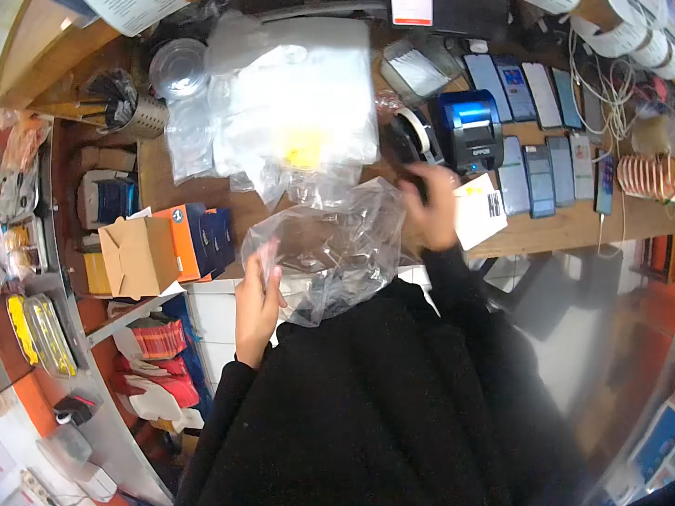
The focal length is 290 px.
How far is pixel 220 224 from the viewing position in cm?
48.6

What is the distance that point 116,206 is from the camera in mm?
1008

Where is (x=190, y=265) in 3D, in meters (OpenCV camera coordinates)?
(-0.210, 0.018, 0.373)

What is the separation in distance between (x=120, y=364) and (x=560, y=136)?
7.185 ft

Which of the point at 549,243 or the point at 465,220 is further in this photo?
the point at 549,243

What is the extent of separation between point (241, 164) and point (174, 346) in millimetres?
1164

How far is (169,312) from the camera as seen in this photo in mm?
1269

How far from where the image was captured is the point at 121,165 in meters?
1.097

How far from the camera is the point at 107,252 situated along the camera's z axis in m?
0.299

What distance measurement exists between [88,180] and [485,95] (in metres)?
1.629

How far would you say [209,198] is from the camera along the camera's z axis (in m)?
0.529

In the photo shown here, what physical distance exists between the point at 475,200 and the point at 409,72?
0.278m

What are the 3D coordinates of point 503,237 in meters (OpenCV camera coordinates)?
(0.359, -0.032, 0.544)

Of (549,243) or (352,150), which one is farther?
(549,243)

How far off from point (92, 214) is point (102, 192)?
12.6 cm

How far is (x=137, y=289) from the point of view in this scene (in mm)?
308

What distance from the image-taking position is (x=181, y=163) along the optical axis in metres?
0.506

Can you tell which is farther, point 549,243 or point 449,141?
point 549,243

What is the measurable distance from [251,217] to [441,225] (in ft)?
1.109

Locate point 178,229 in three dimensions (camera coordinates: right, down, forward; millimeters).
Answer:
(-226, -34, 364)

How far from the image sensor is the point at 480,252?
0.552m
